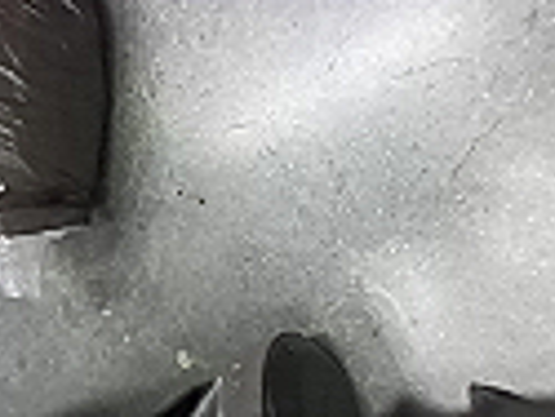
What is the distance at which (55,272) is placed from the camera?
0.520 metres

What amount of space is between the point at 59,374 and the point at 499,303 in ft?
1.714

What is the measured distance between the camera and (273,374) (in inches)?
11.24

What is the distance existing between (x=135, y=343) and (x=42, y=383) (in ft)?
0.591

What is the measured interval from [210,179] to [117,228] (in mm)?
140

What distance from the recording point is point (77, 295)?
506 millimetres

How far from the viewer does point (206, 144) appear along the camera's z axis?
417 mm

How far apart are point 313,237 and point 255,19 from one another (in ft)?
0.709

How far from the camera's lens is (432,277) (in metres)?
0.330

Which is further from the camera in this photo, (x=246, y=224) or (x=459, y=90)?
(x=246, y=224)

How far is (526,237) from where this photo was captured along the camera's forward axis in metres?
0.300

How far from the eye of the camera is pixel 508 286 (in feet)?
1.005

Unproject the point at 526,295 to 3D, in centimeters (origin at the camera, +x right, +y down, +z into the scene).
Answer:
(19.1, 6.7, 30.2)

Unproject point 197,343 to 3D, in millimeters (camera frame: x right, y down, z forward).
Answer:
(-85, 146, 434)

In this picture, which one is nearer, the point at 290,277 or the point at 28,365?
the point at 290,277

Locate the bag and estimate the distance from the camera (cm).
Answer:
(11, 121), 36.5 cm

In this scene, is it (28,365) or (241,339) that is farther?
(28,365)

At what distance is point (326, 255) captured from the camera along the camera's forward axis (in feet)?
1.210
